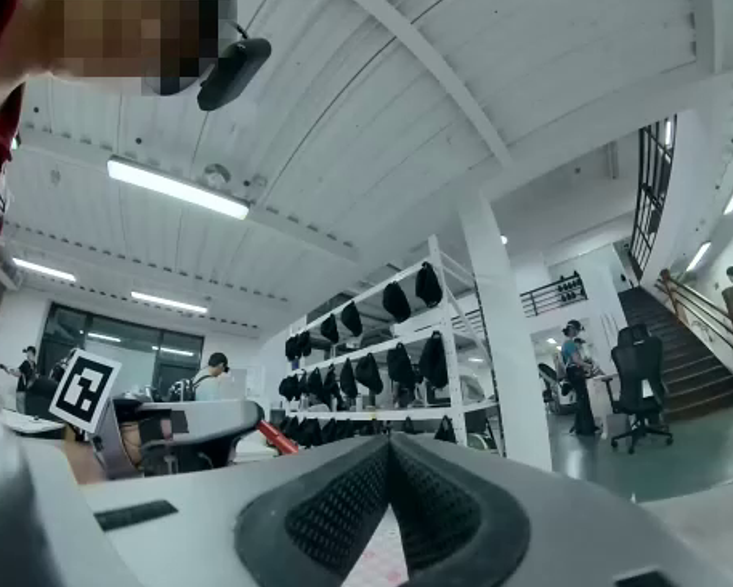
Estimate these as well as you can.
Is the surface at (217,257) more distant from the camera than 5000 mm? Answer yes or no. no
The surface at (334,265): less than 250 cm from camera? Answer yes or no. no
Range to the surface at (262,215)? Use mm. 2299 mm
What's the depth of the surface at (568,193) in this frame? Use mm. 4230 mm
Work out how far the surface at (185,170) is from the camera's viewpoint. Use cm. 180.6 cm
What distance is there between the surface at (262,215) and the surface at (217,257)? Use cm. 121.4 cm
